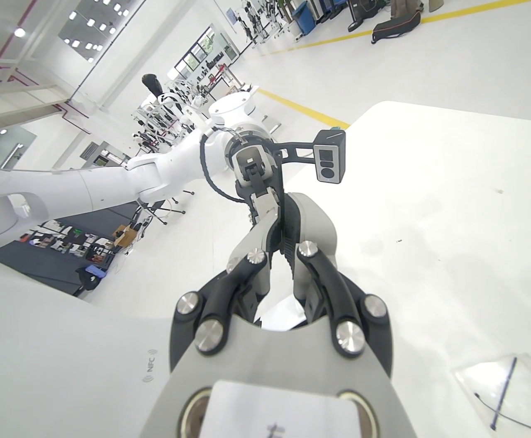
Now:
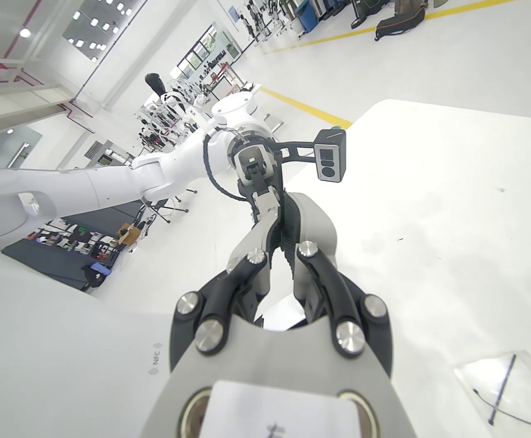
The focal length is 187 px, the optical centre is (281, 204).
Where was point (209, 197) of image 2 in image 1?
[206, 198]
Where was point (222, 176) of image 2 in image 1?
[220, 177]
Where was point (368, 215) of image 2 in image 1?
[366, 216]
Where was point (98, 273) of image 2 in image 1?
[92, 275]
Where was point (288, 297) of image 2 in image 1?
[287, 298]
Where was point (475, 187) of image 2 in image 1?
[473, 189]
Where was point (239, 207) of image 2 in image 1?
[236, 209]
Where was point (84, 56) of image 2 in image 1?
[80, 56]
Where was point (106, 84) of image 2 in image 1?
[103, 85]
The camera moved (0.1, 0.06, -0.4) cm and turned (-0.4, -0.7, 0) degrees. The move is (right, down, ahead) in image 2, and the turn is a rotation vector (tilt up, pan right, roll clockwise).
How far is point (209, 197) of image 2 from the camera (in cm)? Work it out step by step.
In image 1: (206, 198)
Lens distortion: small
Corrected for the turn = (206, 198) rotated by (0.4, 0.7, 0) degrees = (209, 197)
Shift in x = 209 - 209 = 0 px, too small to triangulate
Depth ≈ 296.9 cm
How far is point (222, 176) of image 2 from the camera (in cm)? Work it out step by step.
In image 1: (220, 177)
Lens distortion: small
Corrected for the turn = (220, 177) rotated by (0.4, 0.7, 0) degrees = (222, 176)
Shift in x = 222 - 222 = 0 px, too small to triangulate
Depth ≈ 311.2 cm
